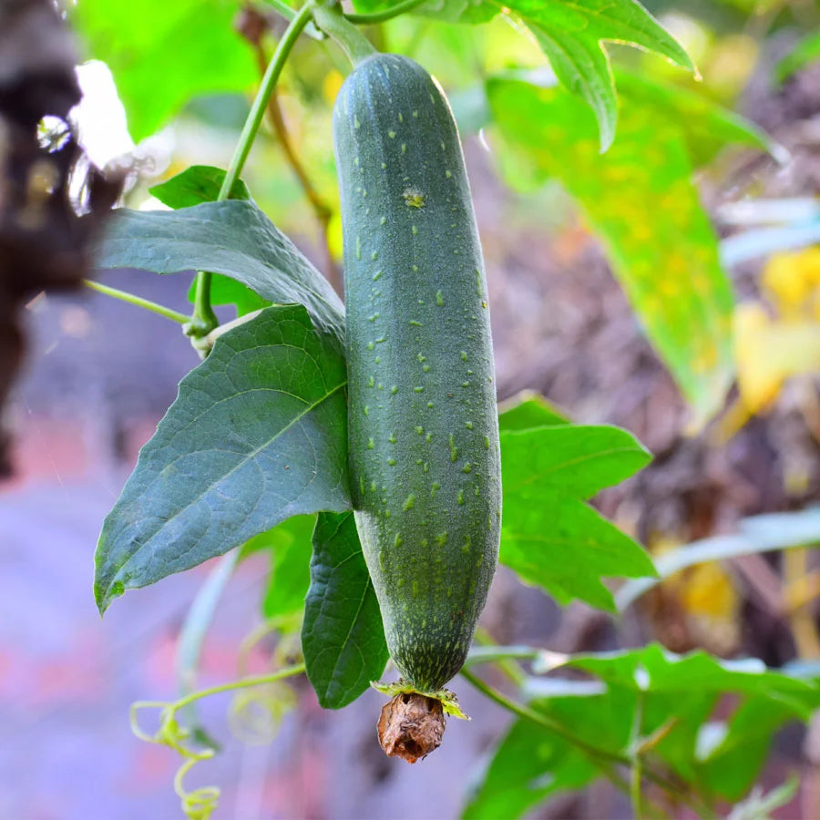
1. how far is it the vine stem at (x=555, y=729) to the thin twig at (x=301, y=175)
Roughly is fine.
9 inches
